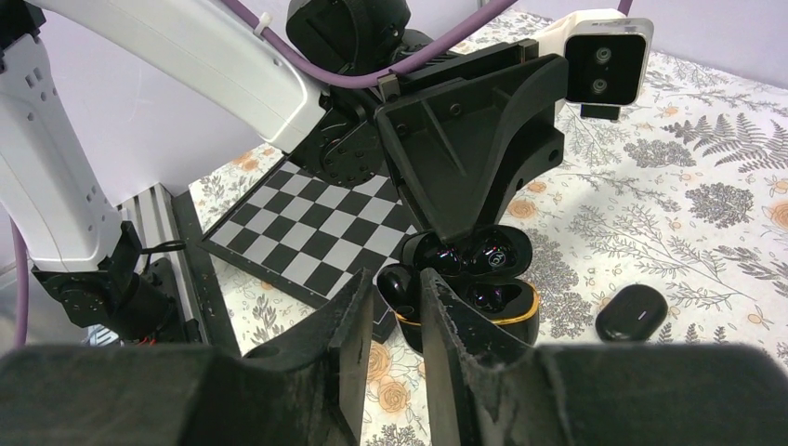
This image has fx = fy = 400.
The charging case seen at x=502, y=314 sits fourteen centimetres from the camera.
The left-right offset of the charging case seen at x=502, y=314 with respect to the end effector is four centimetres to the right.
